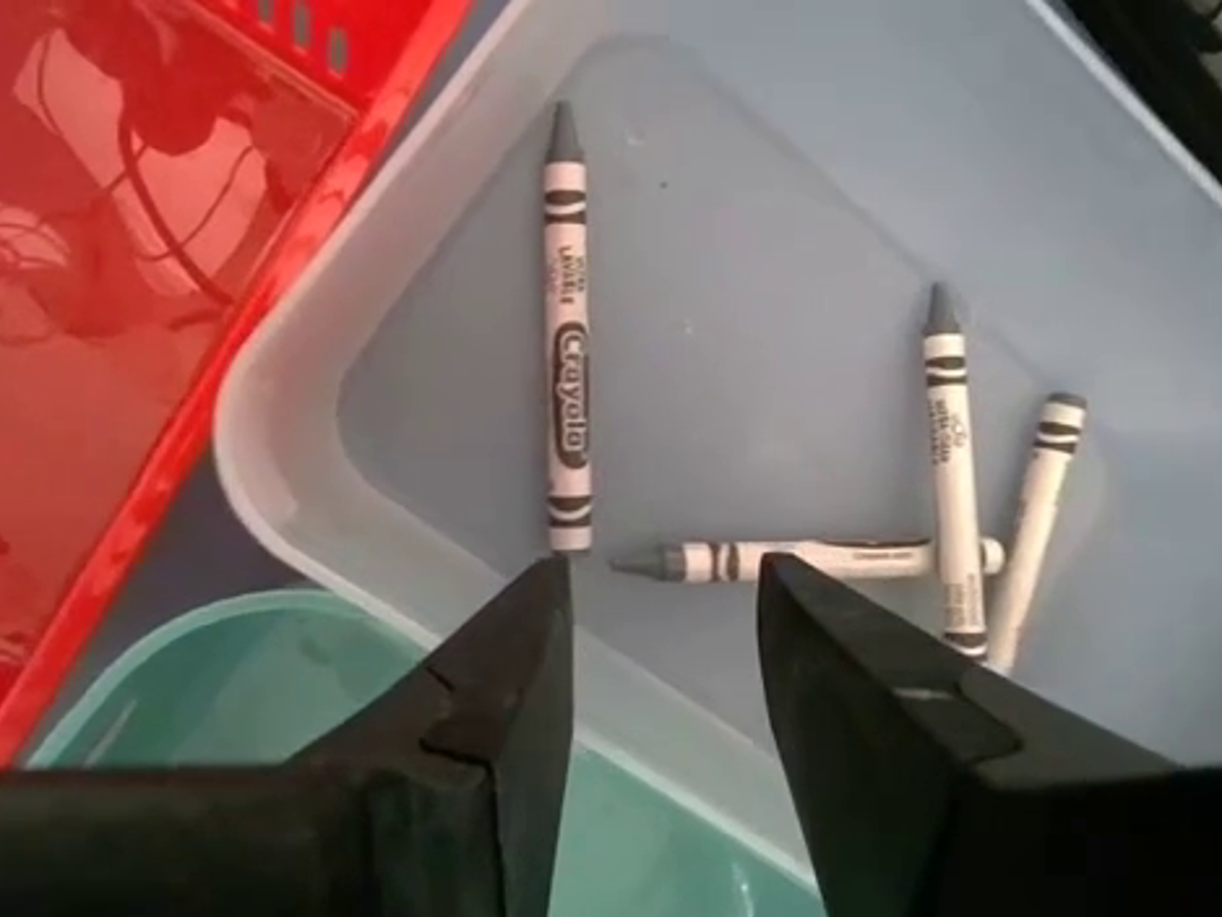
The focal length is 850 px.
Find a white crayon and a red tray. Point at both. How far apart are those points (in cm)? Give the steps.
White crayon: at (566, 160), depth ≈ 16.5 cm
Red tray: at (61, 173), depth ≈ 15.2 cm
Gap in the image plane ≈ 9.1 cm
Depth gap = 16.5 - 15.2 = 1.3 cm
Straight-line distance = sqrt(gap in the image plane^2 + depth gap^2) = sqrt(9.1^2 + 1.3^2) = 9.2 cm
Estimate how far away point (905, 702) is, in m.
0.07
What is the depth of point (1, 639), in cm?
15.4
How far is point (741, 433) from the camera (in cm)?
18.3
